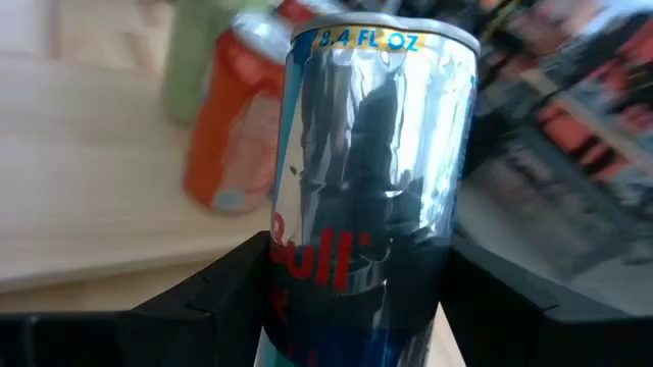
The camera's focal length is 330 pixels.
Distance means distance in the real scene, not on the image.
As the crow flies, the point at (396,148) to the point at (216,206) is 180 mm.
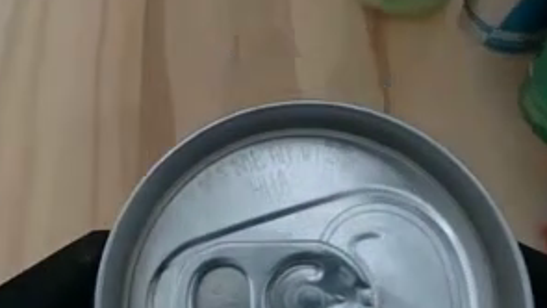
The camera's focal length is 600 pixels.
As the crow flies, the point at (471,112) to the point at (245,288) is 278 mm.
